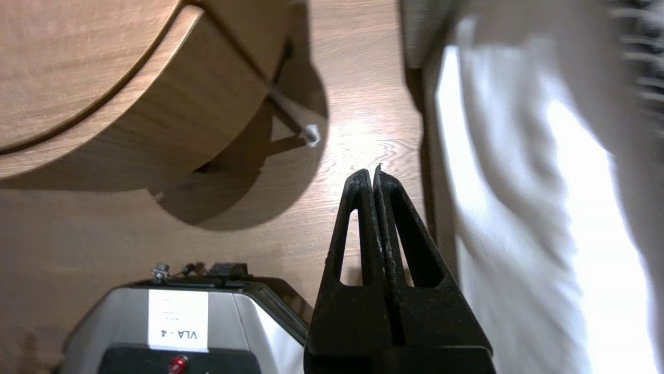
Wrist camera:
distance camera the bedsheet at (597, 233)
[cm] 21.0 cm
Of the point at (310, 203) and the point at (566, 41), which has the smaller depth? The point at (566, 41)
Please estimate how far the point at (310, 203) lies from the bedsheet at (597, 233). [cm] 63.7 cm
please estimate depth for the point at (275, 170)
[cm] 82.1 cm
From the camera, how far is the point at (293, 196)? [cm] 81.3 cm
From the point at (566, 41), how far is the point at (275, 170)? [cm] 67.1 cm
